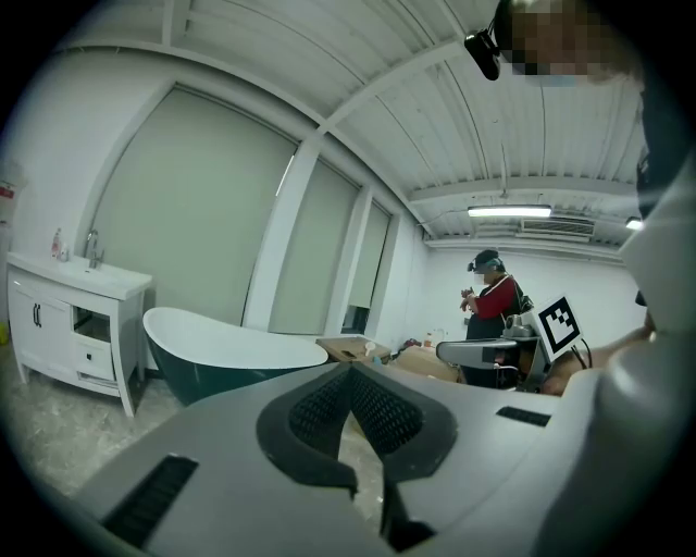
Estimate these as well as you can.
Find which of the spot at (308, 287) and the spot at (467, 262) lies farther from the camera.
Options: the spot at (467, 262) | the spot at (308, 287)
the spot at (467, 262)

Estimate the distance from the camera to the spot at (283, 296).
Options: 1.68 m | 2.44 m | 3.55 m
1.68 m

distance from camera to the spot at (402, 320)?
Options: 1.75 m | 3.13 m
3.13 m

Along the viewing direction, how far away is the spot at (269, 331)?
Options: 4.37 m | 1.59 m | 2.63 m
1.59 m

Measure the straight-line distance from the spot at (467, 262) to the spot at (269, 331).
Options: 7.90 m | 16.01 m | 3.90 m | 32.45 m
3.90 m

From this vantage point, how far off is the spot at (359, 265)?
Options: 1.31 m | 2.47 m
2.47 m

